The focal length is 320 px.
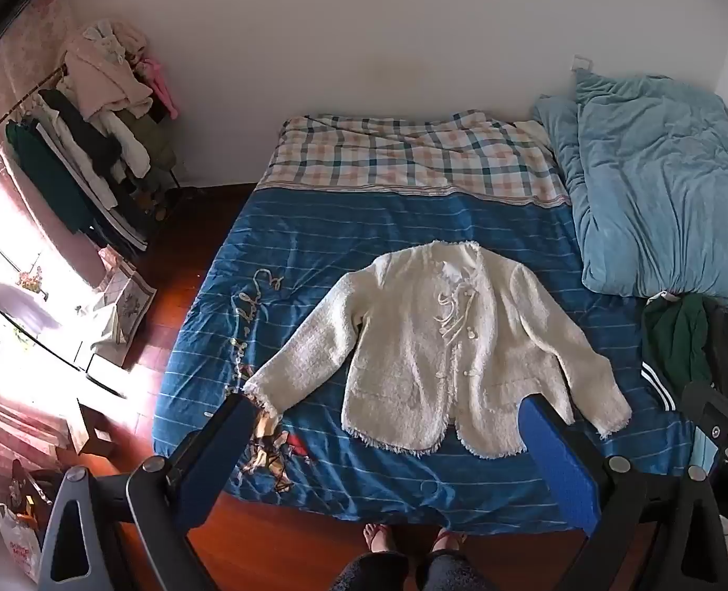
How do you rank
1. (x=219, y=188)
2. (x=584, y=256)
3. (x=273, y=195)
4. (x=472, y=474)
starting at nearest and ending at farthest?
(x=472, y=474) < (x=584, y=256) < (x=273, y=195) < (x=219, y=188)

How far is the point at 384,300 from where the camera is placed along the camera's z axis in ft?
2.581

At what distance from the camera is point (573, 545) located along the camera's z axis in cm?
72.7

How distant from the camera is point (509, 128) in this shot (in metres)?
1.022

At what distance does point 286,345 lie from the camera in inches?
29.76

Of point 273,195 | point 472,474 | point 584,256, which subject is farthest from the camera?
point 273,195

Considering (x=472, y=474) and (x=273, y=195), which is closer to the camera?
(x=472, y=474)

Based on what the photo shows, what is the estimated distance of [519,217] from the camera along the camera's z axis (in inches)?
34.94

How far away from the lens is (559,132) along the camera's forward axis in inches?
36.35

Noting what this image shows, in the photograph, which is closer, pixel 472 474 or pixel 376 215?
pixel 472 474

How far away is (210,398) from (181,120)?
142.5 cm

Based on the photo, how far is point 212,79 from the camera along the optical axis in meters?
1.102

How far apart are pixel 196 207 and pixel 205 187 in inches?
5.16

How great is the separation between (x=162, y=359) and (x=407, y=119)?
1.518 meters

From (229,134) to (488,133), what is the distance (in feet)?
3.997

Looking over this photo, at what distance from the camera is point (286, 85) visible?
1.147 m

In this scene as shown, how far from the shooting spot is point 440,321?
2.483 ft

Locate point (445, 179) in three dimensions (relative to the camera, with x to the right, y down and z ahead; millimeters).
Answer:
(261, -381, 986)

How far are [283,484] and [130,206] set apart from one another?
1.292m

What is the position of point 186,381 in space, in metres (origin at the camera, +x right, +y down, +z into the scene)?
(-0.461, 0.216, 0.718)

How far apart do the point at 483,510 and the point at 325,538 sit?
647 millimetres

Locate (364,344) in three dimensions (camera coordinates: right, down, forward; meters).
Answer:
(0.001, 0.111, 0.731)

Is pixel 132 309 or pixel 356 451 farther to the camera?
pixel 132 309
